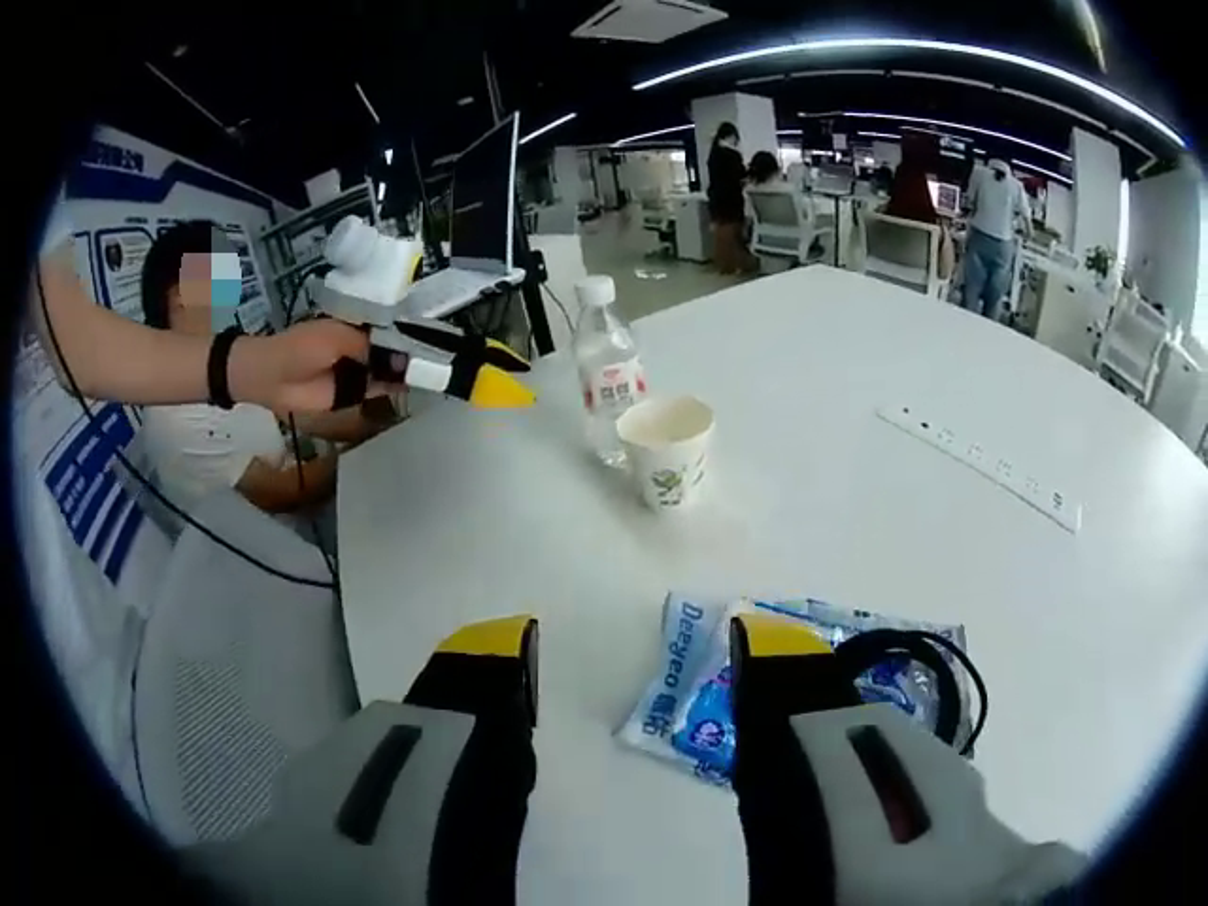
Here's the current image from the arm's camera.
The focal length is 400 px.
Query: Determine the length of the cup at <665, 470>.
Result: 9.0 cm, roughly.
Query: What's farther from the viewpoint: the cup at <665, 470> or the power strip at <912, 423>?
Result: the power strip
Query: Wider than 3 cm? I mean the cup at <665, 470>. Yes or no?
Result: Yes.
Query: How much distance separates the camera from the bottle at <610, 372>?
Result: Approximately 31.6 cm.
